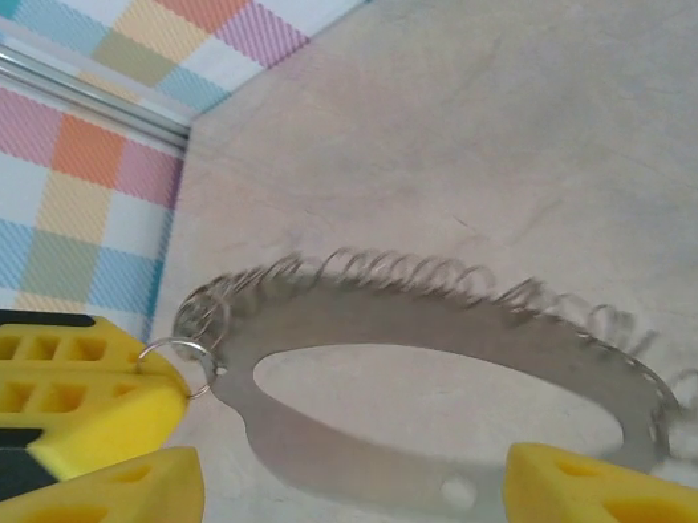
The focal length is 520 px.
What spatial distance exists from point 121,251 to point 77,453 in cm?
69.7

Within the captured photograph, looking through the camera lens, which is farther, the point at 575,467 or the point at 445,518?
the point at 445,518

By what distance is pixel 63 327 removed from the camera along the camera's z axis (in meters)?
0.159

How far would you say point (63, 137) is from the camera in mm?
735

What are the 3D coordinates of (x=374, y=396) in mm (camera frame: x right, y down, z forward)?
(19, 99, 382)

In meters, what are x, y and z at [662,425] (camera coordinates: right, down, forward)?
(0.147, 0.077, 0.242)

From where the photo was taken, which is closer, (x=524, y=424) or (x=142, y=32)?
(x=524, y=424)

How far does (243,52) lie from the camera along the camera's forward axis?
0.631 metres

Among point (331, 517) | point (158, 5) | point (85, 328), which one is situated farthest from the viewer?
point (158, 5)

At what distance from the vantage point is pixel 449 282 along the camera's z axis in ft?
1.176

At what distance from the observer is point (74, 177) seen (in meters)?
0.739

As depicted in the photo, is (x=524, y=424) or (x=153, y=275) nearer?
(x=524, y=424)

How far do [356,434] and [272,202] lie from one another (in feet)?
0.902

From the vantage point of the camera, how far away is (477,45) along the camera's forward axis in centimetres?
39.6

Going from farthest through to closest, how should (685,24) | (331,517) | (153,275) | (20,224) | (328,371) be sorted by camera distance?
1. (153,275)
2. (20,224)
3. (328,371)
4. (331,517)
5. (685,24)

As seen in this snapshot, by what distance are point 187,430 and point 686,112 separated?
0.539m

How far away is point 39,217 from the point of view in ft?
2.297

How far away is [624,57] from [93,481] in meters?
0.339

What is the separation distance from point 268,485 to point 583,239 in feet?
1.064

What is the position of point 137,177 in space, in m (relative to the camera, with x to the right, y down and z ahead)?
(-0.327, -0.130, 0.802)

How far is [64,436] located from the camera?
0.422 ft

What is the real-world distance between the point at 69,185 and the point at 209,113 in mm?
221

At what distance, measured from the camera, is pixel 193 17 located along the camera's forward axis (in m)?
0.585
